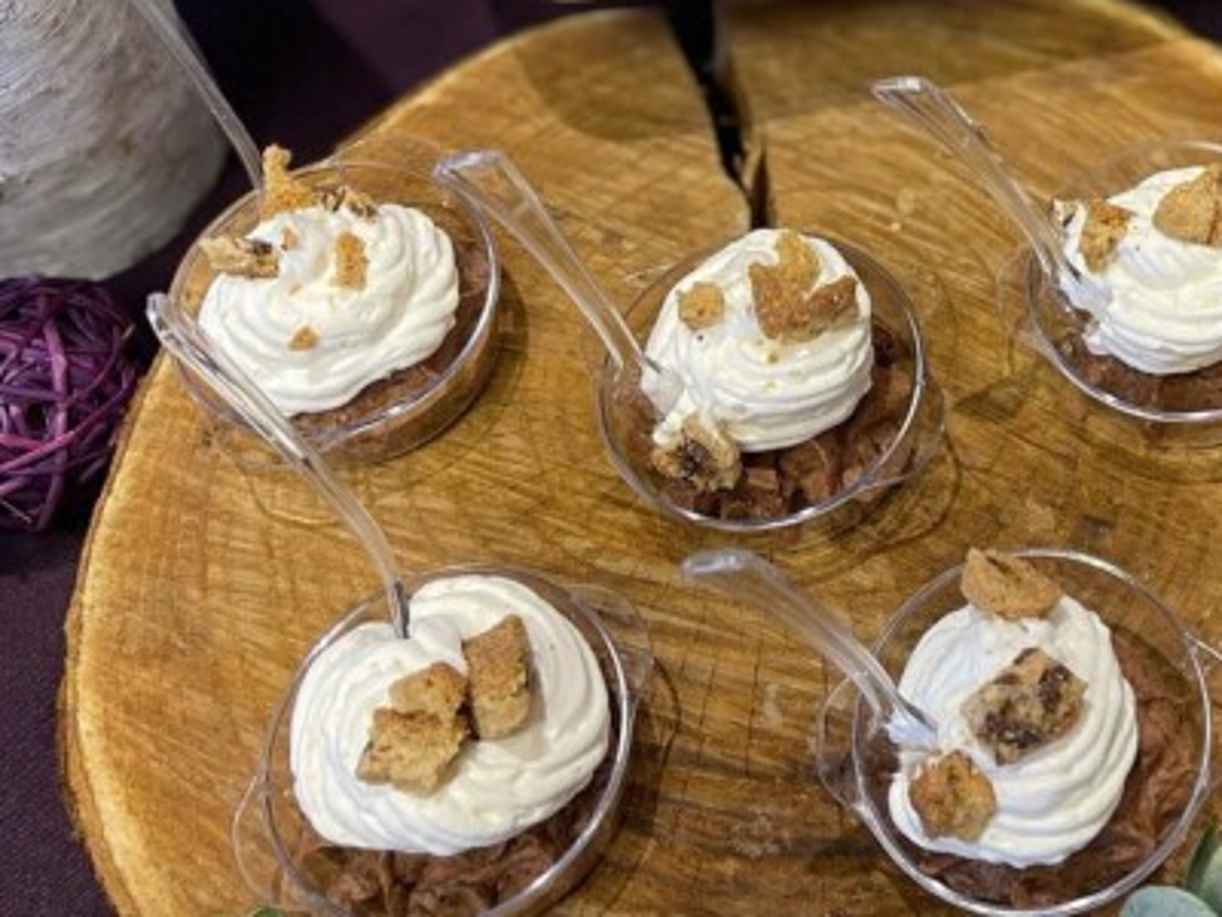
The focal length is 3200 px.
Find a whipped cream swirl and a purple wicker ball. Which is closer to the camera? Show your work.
Whipped cream swirl: at (475, 771), depth ≈ 56.7 cm
Purple wicker ball: at (4, 401), depth ≈ 64.0 cm
Depths: 56.7 < 64.0
Closer: whipped cream swirl
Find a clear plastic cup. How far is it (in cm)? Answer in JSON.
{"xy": [856, 490], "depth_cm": 61.7}
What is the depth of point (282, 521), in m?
0.628
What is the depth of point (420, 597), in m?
0.594
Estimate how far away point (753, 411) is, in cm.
61.0
